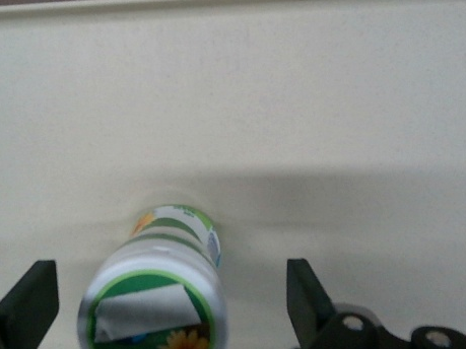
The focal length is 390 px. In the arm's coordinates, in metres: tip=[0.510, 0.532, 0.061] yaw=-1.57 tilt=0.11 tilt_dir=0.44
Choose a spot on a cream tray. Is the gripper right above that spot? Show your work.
Cream tray: pixel (275, 87)
Where the gripper would land: (174, 262)
Error right in the image ≈ 0.051 m
Error up in the image ≈ 0.072 m
Image right, in the arm's axes = (cos(yaw), sin(yaw)) = (cos(-1.57), sin(-1.57)) = (0.001, -1.000)
Image up, in the arm's axes = (-sin(yaw), cos(yaw)) = (1.000, 0.001)
Move = error right × image right + error up × image up = 0.051 × (0.001, -1.000) + 0.072 × (1.000, 0.001) = (0.072, -0.051) m
Target = tip + move = (0.510, 0.532) + (0.072, -0.051) = (0.582, 0.481) m
Distance to move = √(0.072² + (-0.051)²) = 0.088 m
Lined up (within 0.02 m)? 0.088 ≥ 0.02, so no
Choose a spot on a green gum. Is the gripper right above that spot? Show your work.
Green gum: pixel (154, 308)
Where the gripper would land: (174, 262)
Error right in the image ≈ -0.003 m
Error up in the image ≈ -0.005 m
Image right, in the arm's axes = (cos(yaw), sin(yaw)) = (cos(-1.57), sin(-1.57)) = (0.001, -1.000)
Image up, in the arm's axes = (-sin(yaw), cos(yaw)) = (1.000, 0.001)
Move = error right × image right + error up × image up = -0.003 × (0.001, -1.000) + (-0.005) × (1.000, 0.001) = (-0.005, 0.003) m
Target = tip + move = (0.510, 0.532) + (-0.005, 0.003) = (0.505, 0.535) m
Distance to move = √((-0.005)² + 0.003²) = 0.006 m
Lined up (within 0.02 m)? 0.006 < 0.02, so yes
